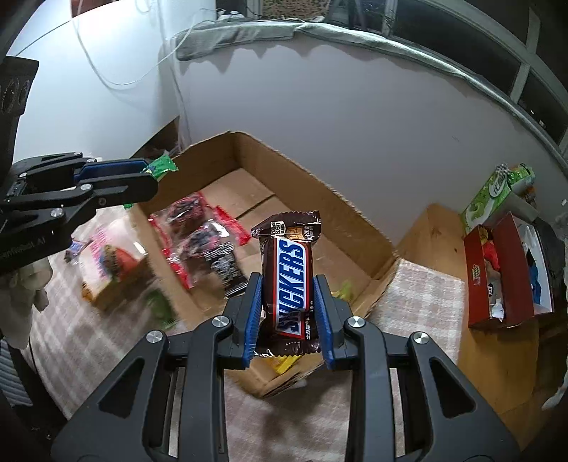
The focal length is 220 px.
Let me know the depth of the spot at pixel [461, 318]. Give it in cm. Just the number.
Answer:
18.1
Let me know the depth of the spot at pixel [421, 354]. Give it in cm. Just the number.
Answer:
5.5
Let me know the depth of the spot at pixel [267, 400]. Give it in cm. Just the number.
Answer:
15.0
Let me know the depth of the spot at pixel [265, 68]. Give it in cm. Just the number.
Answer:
48.2
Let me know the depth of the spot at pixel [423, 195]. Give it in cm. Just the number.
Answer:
61.6
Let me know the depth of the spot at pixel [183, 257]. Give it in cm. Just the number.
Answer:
20.5
